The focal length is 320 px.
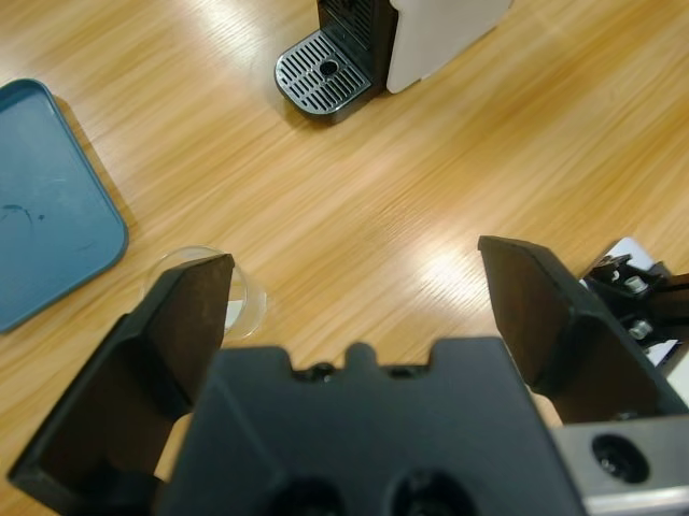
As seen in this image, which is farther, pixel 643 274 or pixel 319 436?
pixel 643 274

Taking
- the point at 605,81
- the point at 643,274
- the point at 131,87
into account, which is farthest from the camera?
the point at 605,81

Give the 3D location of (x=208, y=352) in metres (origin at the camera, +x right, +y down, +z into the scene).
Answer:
(-0.045, 0.023, 0.100)

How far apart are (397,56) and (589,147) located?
0.773 ft

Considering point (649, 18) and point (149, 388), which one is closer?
point (149, 388)

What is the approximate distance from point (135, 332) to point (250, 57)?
0.376m

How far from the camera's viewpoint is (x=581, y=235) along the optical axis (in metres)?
0.333

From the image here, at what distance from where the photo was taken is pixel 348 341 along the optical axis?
0.303 meters

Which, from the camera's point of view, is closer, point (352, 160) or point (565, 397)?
point (565, 397)

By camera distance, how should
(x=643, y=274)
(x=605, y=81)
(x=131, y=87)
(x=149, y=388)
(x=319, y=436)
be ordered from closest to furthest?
(x=319, y=436) → (x=149, y=388) → (x=643, y=274) → (x=131, y=87) → (x=605, y=81)

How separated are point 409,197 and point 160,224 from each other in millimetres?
249

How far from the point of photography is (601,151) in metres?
0.350

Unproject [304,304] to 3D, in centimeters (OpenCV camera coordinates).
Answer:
(-4.6, 2.5, 30.7)

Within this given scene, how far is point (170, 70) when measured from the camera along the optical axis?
1.106 feet

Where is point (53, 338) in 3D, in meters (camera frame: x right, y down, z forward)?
(-0.274, 0.054, 0.288)

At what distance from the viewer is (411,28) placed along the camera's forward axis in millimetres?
268

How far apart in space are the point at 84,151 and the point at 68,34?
0.151 m

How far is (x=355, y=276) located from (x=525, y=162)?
0.223 meters

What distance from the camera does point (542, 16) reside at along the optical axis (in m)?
0.376

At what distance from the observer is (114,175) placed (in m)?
0.316

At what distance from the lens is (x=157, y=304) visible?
3.15 inches

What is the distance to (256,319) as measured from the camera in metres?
0.296

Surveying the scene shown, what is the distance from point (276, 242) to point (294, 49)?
0.196 meters
